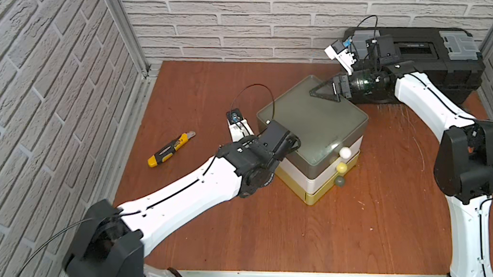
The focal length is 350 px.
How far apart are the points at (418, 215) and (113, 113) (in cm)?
94.1
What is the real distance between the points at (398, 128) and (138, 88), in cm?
90.3
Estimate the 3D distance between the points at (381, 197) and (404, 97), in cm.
34.2
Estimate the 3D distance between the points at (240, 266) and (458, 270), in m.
0.476
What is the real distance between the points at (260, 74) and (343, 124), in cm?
49.1
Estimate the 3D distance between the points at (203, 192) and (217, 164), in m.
0.065
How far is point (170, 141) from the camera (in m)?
1.026
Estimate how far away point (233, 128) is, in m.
0.736
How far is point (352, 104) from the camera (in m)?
0.867
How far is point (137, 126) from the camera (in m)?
1.087
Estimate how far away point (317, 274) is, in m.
0.818
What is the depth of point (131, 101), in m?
1.190
